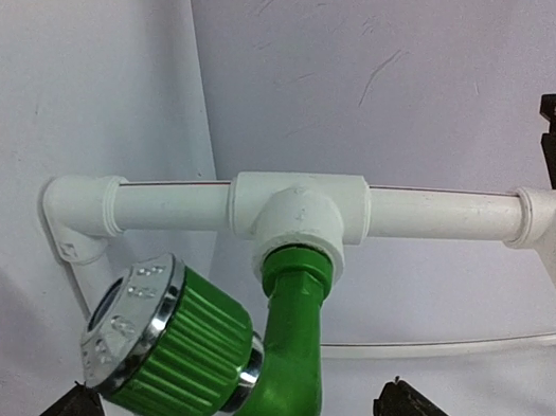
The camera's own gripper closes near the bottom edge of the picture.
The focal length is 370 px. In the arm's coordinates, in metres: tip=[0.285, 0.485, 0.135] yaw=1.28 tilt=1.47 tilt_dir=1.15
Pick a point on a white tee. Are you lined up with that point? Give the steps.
White tee: at (298, 215)
Going straight down, the gripper lands at: (247, 406)
Offset right in the image ~ 0.076 m
Offset up in the image ~ 0.017 m
Image right, in the arm's axes = (cos(yaw), sin(yaw)) = (cos(1.28), sin(1.28)) = (0.287, 0.958)
Image up, in the arm's axes = (-sin(yaw), cos(yaw)) = (-0.958, 0.287)
Move = offset right * image right + offset up * image up = 0.076 * (0.287, 0.958) + 0.017 * (-0.958, 0.287) = (0.006, 0.078) m
Goal = tip + move = (0.285, 0.485) + (0.006, 0.078) = (0.291, 0.563) m
Length of the move = sqrt(0.006**2 + 0.078**2) = 0.078 m
Lined up (within 0.02 m)? 0.078 >= 0.02, so no
